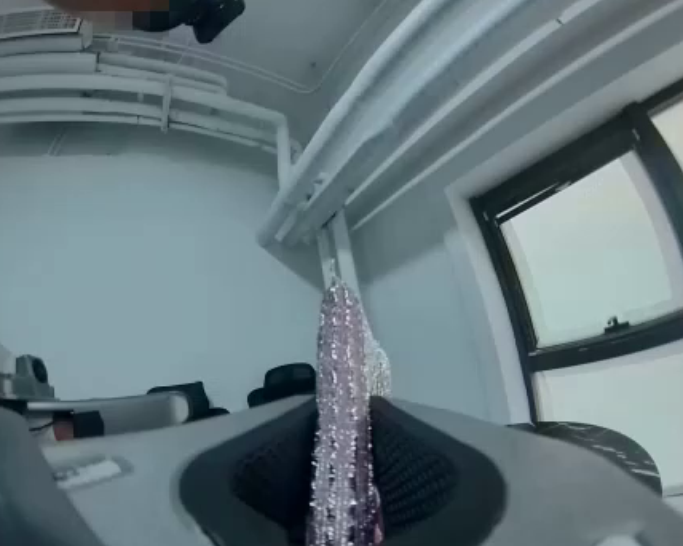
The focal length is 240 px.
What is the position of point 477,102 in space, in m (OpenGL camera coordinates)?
(0.587, 0.744, -0.830)

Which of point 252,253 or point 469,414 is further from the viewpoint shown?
point 252,253

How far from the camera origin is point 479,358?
895 mm

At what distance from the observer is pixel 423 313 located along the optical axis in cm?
117.0

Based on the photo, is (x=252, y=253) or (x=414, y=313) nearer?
(x=414, y=313)

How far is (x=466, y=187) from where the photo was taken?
3.461ft

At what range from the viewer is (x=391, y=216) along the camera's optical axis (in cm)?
135.3

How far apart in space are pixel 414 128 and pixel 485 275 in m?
0.71

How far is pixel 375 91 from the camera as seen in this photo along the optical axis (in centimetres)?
70.6

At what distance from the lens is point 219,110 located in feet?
4.50

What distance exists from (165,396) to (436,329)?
3.774ft

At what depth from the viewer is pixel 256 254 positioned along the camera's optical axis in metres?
1.59

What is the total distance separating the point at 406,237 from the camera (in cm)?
126.8

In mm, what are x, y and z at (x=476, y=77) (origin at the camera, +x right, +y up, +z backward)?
(467, 691, -636)

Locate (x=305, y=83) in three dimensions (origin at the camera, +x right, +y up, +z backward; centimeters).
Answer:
(-30.1, 152.4, -164.4)

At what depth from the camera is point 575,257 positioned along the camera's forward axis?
2.709ft

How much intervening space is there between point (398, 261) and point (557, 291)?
0.83 m

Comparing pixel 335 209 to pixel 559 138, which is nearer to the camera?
pixel 559 138

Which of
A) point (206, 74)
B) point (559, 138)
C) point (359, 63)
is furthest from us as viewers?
point (359, 63)

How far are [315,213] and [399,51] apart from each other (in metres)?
0.94

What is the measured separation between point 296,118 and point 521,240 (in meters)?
1.94

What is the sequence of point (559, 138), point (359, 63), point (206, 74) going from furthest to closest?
point (359, 63)
point (206, 74)
point (559, 138)

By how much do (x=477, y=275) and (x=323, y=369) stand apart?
3.336 feet
